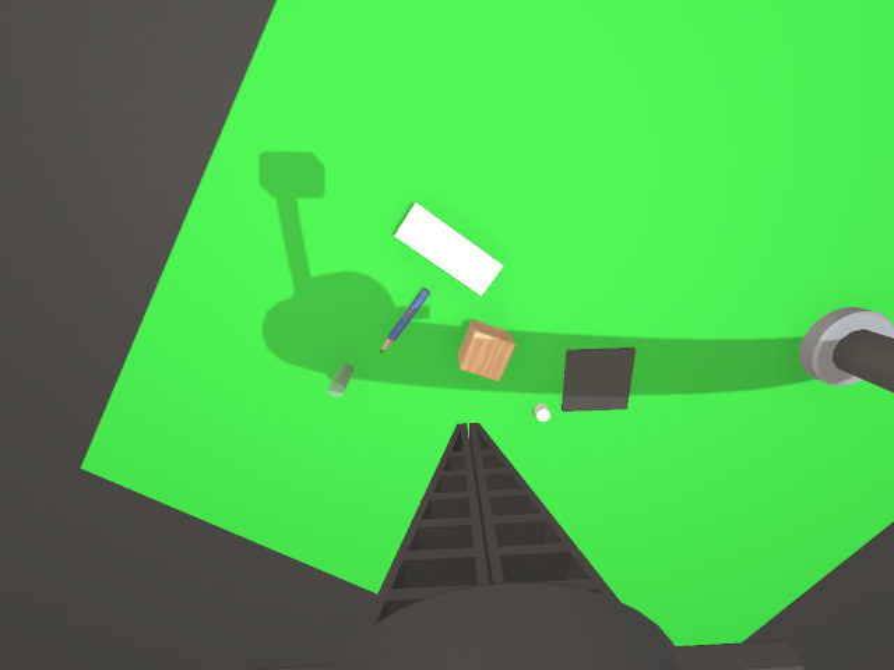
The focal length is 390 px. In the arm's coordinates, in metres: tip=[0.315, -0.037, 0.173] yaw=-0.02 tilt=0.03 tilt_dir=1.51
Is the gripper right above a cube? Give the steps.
Cube: at (485, 351)
Spot straight below the gripper: (449, 297)
Gap right in the image ≈ 0.034 m
Gap up in the image ≈ -0.046 m
Image right, in the arm's axes = (cos(yaw), sin(yaw)) = (cos(-0.02), sin(-0.02)) = (1.000, -0.020)
Image up, in the arm's axes = (-sin(yaw), cos(yaw)) = (0.020, 1.000)
Move = gap right · image right + gap up · image up = 0.034 · (1.000, -0.020) + (-0.046) · (0.020, 1.000) = (0.033, -0.047) m
Goal = tip + move = (0.315, -0.037) + (0.033, -0.047) = (0.348, -0.084) m
Distance to move = √(0.033² + (-0.047)²) = 0.057 m
Lined up (within 0.02 m)? 0.057 ≥ 0.02, so no
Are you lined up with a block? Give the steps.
Block: at (449, 249)
Spot straight below the gripper: (449, 297)
Gap right in the image ≈ 0.001 m
Gap up in the image ≈ 0.054 m
Image right, in the arm's axes = (cos(yaw), sin(yaw)) = (cos(-0.02), sin(-0.02)) = (1.000, -0.020)
Image up, in the arm's axes = (-sin(yaw), cos(yaw)) = (0.020, 1.000)
Move = gap right · image right + gap up · image up = 0.001 · (1.000, -0.020) + 0.054 · (0.020, 1.000) = (0.002, 0.054) m
Goal = tip + move = (0.315, -0.037) + (0.002, 0.054) = (0.317, 0.017) m
Distance to move = √(0.002² + 0.054²) = 0.054 m
Lined up (within 0.02 m)? 0.054 ≥ 0.02, so no
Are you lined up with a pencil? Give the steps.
Pencil: at (407, 317)
Spot straight below the gripper: (449, 297)
Gap right in the image ≈ -0.046 m
Gap up in the image ≈ -0.018 m
Image right, in the arm's axes = (cos(yaw), sin(yaw)) = (cos(-0.02), sin(-0.02)) = (1.000, -0.020)
Image up, in the arm's axes = (-sin(yaw), cos(yaw)) = (0.020, 1.000)
Move = gap right · image right + gap up · image up = -0.046 · (1.000, -0.020) + (-0.018) · (0.020, 1.000) = (-0.046, -0.017) m
Goal = tip + move = (0.315, -0.037) + (-0.046, -0.017) = (0.269, -0.054) m
Distance to move = √((-0.046)² + (-0.017)²) = 0.049 m
Lined up (within 0.02 m)? 0.049 ≥ 0.02, so no
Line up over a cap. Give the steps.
Cap: at (542, 412)
Spot straight below the gripper: (449, 297)
Gap right in the image ≈ 0.105 m
Gap up in the image ≈ -0.138 m
Image right, in the arm's axes = (cos(yaw), sin(yaw)) = (cos(-0.02), sin(-0.02)) = (1.000, -0.020)
Image up, in the arm's axes = (-sin(yaw), cos(yaw)) = (0.020, 1.000)
Move = gap right · image right + gap up · image up = 0.105 · (1.000, -0.020) + (-0.138) · (0.020, 1.000) = (0.102, -0.140) m
Goal = tip + move = (0.315, -0.037) + (0.102, -0.140) = (0.417, -0.177) m
Distance to move = √(0.102² + (-0.140)²) = 0.173 m
Lined up before the move (within 0.02 m)? 0.173 ≥ 0.02, so no
